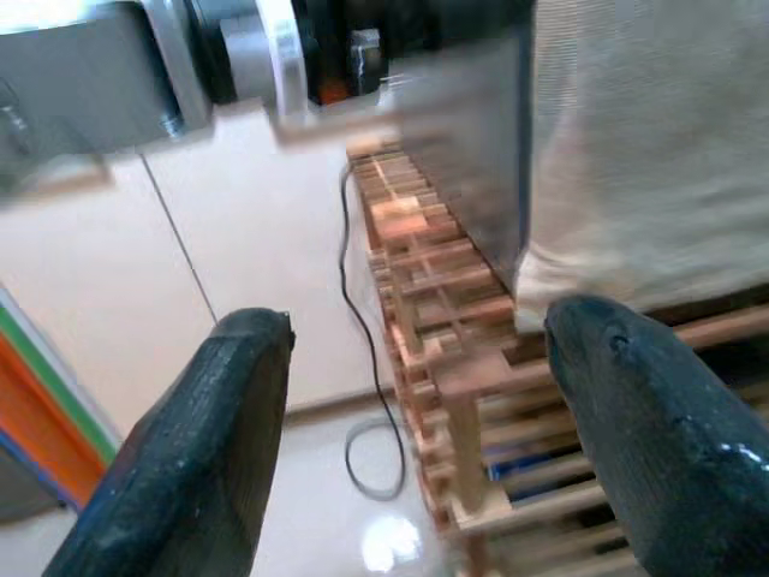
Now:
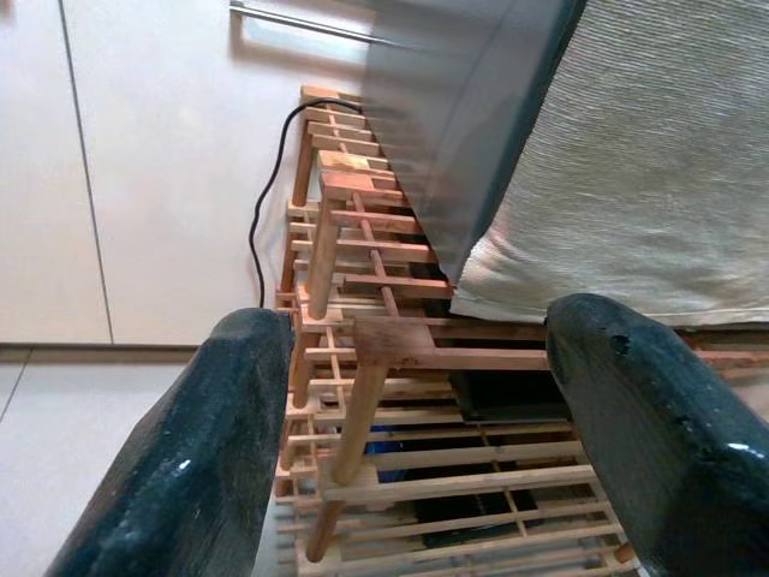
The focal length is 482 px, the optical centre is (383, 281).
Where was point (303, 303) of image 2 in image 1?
[401, 345]
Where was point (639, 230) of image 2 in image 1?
[689, 196]
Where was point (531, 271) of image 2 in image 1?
[584, 272]
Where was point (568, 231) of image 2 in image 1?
[608, 223]
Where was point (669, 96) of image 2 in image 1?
[660, 64]
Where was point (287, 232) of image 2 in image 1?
[375, 280]
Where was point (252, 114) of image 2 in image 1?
[313, 188]
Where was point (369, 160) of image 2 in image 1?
[419, 199]
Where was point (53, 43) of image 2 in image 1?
[146, 190]
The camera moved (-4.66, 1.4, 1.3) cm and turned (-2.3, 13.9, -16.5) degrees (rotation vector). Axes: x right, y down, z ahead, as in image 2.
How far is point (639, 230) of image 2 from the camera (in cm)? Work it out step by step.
Match in image 1: (689, 196)
Lens distortion: small
With the camera's turn undone = (689, 196) rotated by (2.3, -13.9, 16.5) degrees = (559, 252)
Parallax in x = 559 − 639 = -80 px
Pixels from centre = 559 − 383 = 176 px
Depth = (focal length × move right − pixels from centre × move ahead) ÷ parallax = (482 × (-4.66) − 176 × 1.3) ÷ (-80) = (-2246.12 − 228.8) ÷ (-80) = -2474.92 ÷ (-80) = 30.9 cm
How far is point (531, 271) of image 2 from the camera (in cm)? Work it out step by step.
Match in image 1: (584, 272)
Lens distortion: small
With the camera's turn undone = (584, 272) rotated by (2.3, -13.9, 16.5) degrees = (456, 292)
Parallax in x = 456 − 531 = -75 px
Pixels from centre = 456 − 383 = 73 px
Depth = (focal length × move right − pixels from centre × move ahead) ÷ parallax = (482 × (-4.66) − 73 × 1.3) ÷ (-75) = (-2246.12 − 94.9) ÷ (-75) = -2341.02 ÷ (-75) = 31.2 cm
